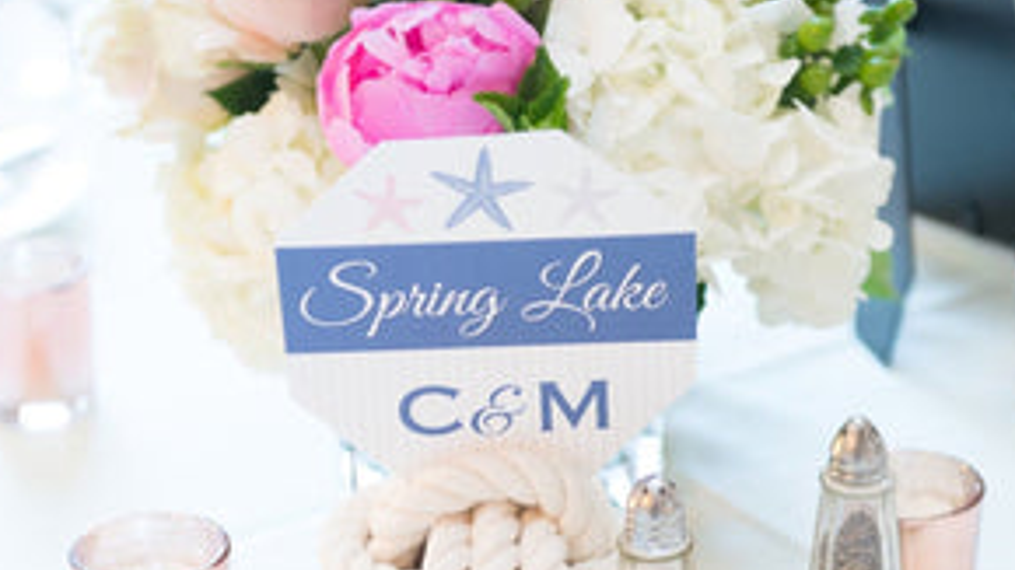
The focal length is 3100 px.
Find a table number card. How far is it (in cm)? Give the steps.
Position in the image: (488, 302)
Opposite edges: (281, 298), (694, 302)
Size in pixels = √((694 − 281)² + (302 − 298)²) = 413 px
True size ≈ 12.2 cm
Depth = focal length × true size / size in pixels = 3100 × 12.2 / 413 = 91.6 cm
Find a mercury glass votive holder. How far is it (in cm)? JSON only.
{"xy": [936, 550], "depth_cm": 95.9}
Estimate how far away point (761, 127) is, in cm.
96.1
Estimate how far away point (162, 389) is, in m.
1.169
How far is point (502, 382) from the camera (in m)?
0.922
